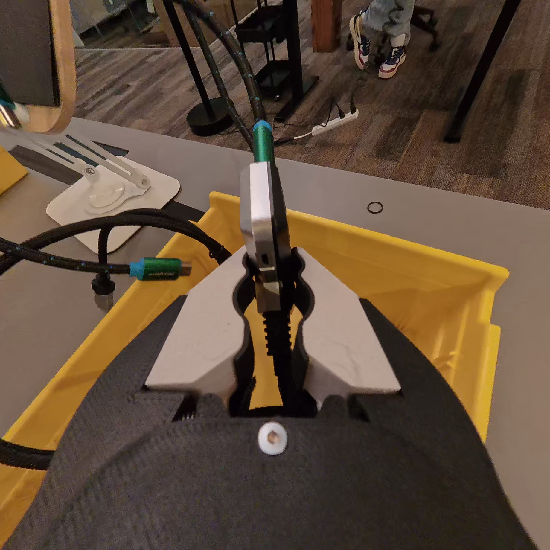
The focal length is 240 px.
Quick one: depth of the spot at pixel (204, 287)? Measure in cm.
It's 9.8 cm away.
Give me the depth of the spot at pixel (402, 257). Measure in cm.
About 15.7 cm.
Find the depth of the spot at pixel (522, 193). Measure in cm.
105.9 cm.
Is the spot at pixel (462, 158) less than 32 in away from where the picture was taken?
no
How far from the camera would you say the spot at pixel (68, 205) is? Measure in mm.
Somewhere near 418 mm.
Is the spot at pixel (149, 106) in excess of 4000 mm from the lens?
no
